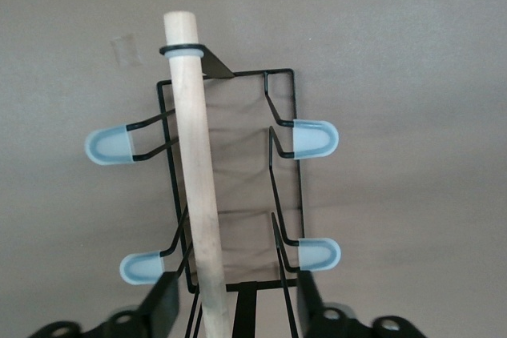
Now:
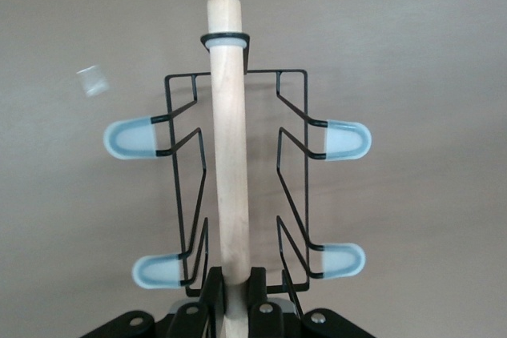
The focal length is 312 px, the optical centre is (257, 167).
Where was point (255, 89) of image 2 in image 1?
[317, 77]
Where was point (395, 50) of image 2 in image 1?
[487, 44]
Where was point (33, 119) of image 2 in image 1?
[49, 93]
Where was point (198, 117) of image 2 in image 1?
[246, 105]
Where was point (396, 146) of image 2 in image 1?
[473, 158]
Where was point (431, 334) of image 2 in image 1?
out of view
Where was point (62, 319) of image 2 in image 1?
hidden
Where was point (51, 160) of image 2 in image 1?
[66, 143]
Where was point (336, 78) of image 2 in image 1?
[414, 73]
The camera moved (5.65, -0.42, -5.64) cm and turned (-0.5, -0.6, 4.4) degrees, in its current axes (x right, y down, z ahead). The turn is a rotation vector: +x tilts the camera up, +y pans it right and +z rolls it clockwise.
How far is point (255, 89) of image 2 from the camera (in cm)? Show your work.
Match in image 1: (317, 77)
Lens distortion: small
Corrected for the turn = (317, 77) rotated by (0.5, 0.6, -4.4) degrees = (313, 69)
Parallax in x = 313 - 255 = 58 px
Pixels from centre = 313 - 257 = 56 px
Depth = (focal length · move right - pixels from centre · move ahead) / parallax = (312 · 5.65 - 56 · (-5.64)) / 58 = (1762.8 - (-315.84)) / 58 = 2078.64 / 58 = 35.8 cm
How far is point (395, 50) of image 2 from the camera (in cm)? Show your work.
Match in image 1: (487, 44)
Lens distortion: small
Corrected for the turn = (487, 44) rotated by (0.5, 0.6, -4.4) degrees = (483, 22)
Parallax in x = 483 - 395 = 88 px
Pixels from centre = 483 - 257 = 226 px
Depth = (focal length · move right - pixels from centre · move ahead) / parallax = (312 · 5.65 - 226 · (-5.64)) / 88 = (1762.8 - (-1274.64)) / 88 = 3037.44 / 88 = 34.5 cm
